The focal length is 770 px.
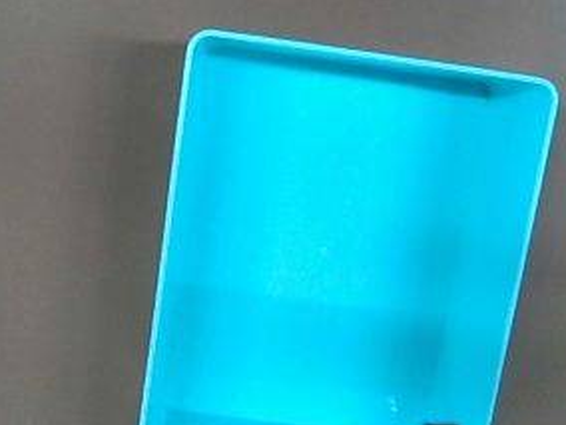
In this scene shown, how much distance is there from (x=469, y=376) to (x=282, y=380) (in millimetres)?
151

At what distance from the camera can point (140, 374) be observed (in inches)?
24.93

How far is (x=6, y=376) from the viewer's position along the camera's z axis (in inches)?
24.59

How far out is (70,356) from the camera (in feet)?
2.049

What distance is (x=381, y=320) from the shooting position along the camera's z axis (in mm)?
636

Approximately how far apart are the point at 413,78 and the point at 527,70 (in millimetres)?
90

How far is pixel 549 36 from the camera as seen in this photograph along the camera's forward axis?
1.945 feet

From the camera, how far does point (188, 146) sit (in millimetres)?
555

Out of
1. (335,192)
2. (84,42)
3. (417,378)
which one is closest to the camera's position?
(84,42)

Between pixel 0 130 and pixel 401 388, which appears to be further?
pixel 401 388

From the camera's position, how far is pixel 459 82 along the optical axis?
1.933 ft

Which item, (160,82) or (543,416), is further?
(543,416)

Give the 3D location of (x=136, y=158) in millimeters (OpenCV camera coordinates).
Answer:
(-113, -42, 590)

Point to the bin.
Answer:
(367, 60)

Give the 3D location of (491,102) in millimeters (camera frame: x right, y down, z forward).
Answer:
(160, -85, 595)

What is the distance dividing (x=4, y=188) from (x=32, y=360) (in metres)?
0.142

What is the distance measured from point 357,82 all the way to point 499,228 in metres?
0.150

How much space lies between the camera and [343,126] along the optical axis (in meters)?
0.596
